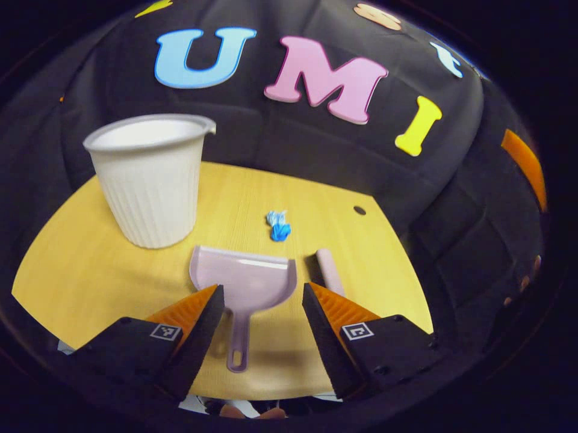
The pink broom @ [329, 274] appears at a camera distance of 0.349 m.
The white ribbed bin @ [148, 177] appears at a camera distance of 0.201 m.
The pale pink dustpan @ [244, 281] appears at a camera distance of 0.324 m.
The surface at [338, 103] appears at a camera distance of 0.490 m.
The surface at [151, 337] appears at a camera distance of 0.053 m.
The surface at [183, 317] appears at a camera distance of 0.086 m.
